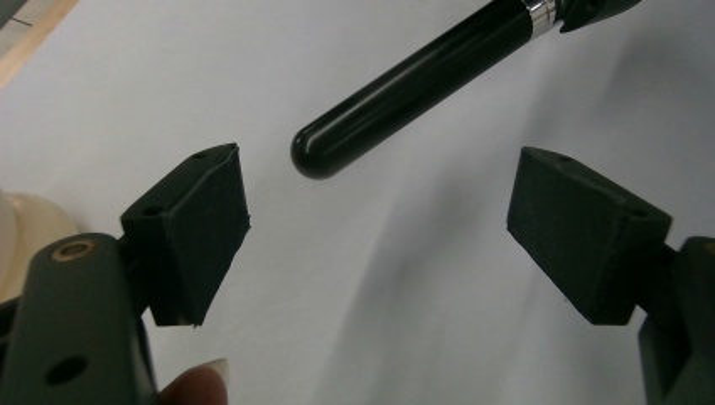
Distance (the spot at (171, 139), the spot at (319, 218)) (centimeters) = 11.5
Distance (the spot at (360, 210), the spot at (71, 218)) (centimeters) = 16.0
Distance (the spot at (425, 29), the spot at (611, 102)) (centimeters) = 9.5
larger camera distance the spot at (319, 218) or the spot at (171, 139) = spot at (171, 139)
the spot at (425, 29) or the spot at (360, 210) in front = spot at (360, 210)
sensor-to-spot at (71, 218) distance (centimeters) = 19.7
